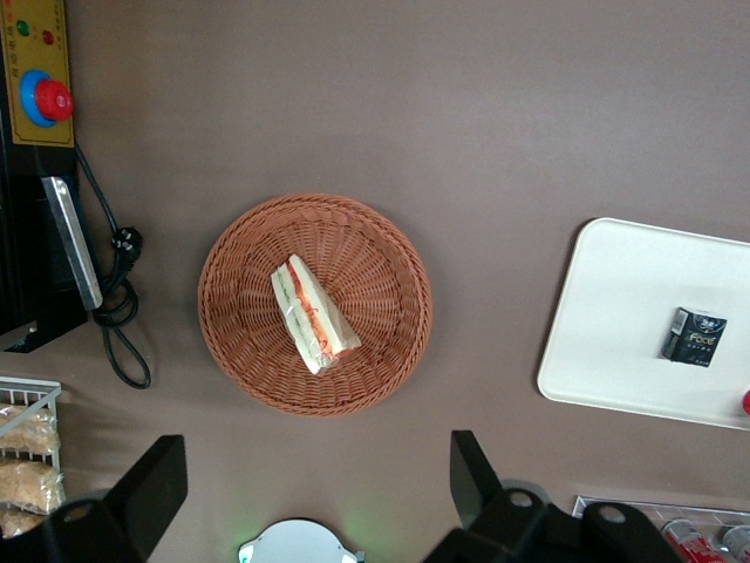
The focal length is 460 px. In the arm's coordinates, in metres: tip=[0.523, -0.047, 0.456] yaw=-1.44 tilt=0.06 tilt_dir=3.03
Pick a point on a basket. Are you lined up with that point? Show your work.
Basket: pixel (368, 266)
Going straight down, the gripper lands at: (371, 253)
Error right in the image ≈ -0.004 m
Error up in the image ≈ -0.018 m
Image right, in the arm's axes = (cos(yaw), sin(yaw)) = (cos(-1.44), sin(-1.44)) = (0.130, -0.991)
Image up, in the arm's axes = (-sin(yaw), cos(yaw)) = (0.991, 0.130)
Move = error right × image right + error up × image up = -0.004 × (0.130, -0.991) + (-0.018) × (0.991, 0.130) = (-0.018, 0.002) m
New position = tip + move = (0.523, -0.047) + (-0.018, 0.002) = (0.505, -0.045) m
Length of the move = √((-0.018)² + 0.002²) = 0.018 m
Lined up (within 0.02 m)? 0.018 < 0.02, so yes
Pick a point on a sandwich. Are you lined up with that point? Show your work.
Sandwich: pixel (324, 337)
Going straight down, the gripper lands at: (371, 253)
Error right in the image ≈ -0.053 m
Error up in the image ≈ -0.081 m
Image right, in the arm's axes = (cos(yaw), sin(yaw)) = (cos(-1.44), sin(-1.44)) = (0.130, -0.991)
Image up, in the arm's axes = (-sin(yaw), cos(yaw)) = (0.991, 0.130)
Move = error right × image right + error up × image up = -0.053 × (0.130, -0.991) + (-0.081) × (0.991, 0.130) = (-0.087, 0.042) m
New position = tip + move = (0.523, -0.047) + (-0.087, 0.042) = (0.436, -0.005) m
Length of the move = √((-0.087)² + 0.042²) = 0.097 m
Lined up (within 0.02 m)? 0.097 ≥ 0.02, so no
